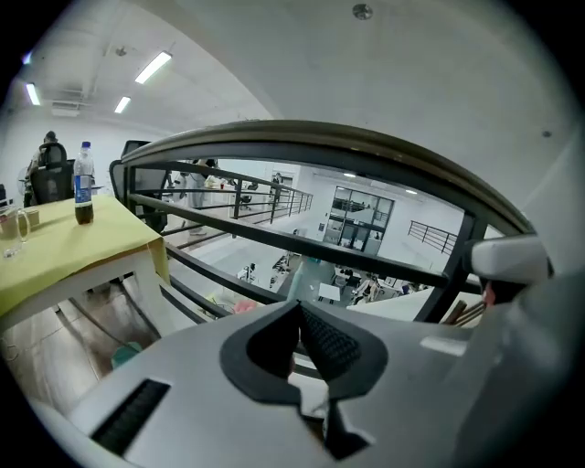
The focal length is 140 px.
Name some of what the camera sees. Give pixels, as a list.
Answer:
- handle [294, 282]

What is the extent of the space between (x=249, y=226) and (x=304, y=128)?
0.23m

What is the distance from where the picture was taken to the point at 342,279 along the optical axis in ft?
18.22

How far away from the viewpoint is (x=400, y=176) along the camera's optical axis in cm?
19.2

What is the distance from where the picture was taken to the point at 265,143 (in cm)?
23.7

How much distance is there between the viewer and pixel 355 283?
5.40 metres

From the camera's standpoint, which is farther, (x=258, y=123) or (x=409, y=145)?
(x=258, y=123)

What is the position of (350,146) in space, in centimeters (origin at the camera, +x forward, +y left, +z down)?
(19.6, -9.1, -14.2)

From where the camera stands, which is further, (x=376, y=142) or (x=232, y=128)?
(x=232, y=128)

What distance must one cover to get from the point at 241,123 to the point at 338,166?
21.9 centimetres

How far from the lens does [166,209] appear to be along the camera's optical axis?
37.6 centimetres

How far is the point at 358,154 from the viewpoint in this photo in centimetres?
19.8

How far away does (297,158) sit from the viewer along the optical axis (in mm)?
233

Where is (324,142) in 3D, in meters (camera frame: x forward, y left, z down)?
(0.205, -0.049, -0.154)

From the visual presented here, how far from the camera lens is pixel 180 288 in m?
0.47

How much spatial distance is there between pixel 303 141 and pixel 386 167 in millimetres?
149

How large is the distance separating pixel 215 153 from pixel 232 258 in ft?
4.93

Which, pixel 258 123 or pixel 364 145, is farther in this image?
pixel 258 123
